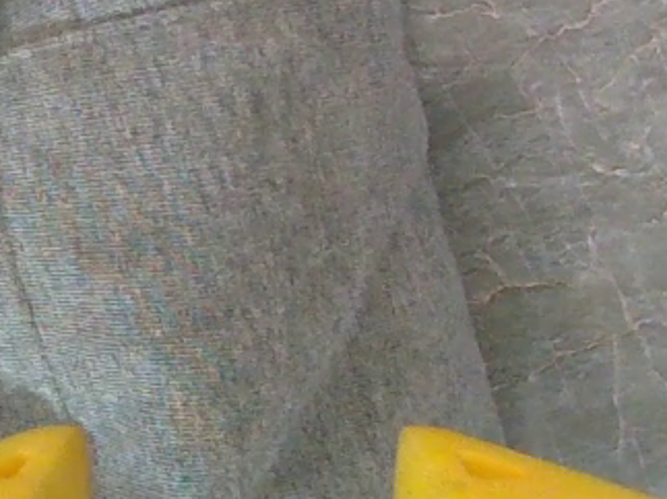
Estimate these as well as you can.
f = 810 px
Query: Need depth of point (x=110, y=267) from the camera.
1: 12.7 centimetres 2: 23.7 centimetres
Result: 1
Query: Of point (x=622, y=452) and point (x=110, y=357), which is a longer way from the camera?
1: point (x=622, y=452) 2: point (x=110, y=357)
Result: 1
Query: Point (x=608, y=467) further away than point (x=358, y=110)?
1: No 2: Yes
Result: 2
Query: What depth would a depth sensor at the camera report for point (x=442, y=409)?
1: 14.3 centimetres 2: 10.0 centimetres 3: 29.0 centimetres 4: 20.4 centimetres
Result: 1
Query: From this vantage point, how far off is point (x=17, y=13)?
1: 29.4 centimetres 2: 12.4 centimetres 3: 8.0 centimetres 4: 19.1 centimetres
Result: 2
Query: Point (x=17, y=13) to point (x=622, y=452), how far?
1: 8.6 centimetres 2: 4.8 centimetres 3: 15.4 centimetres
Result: 3
